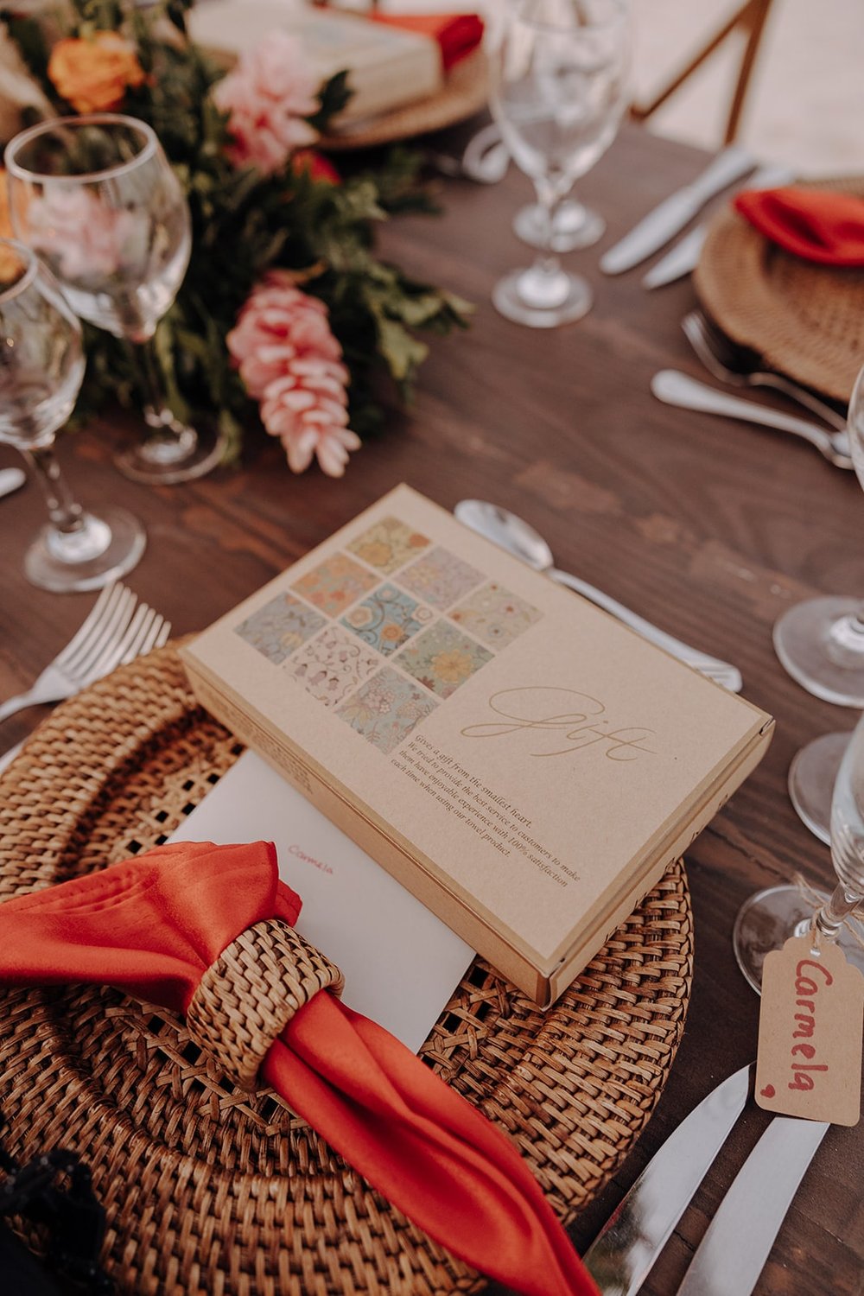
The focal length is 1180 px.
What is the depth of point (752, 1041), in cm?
53.3
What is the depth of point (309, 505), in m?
0.767
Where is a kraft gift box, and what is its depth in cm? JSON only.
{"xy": [477, 730], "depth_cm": 54.5}
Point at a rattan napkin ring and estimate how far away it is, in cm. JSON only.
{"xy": [257, 995], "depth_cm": 47.4}
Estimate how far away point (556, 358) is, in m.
0.857
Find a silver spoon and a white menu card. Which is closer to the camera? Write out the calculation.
Silver spoon: pixel (544, 562), depth ≈ 70.7 cm
White menu card: pixel (341, 899), depth ≈ 54.3 cm
Depths: 54.3 < 70.7
Closer to the camera: white menu card
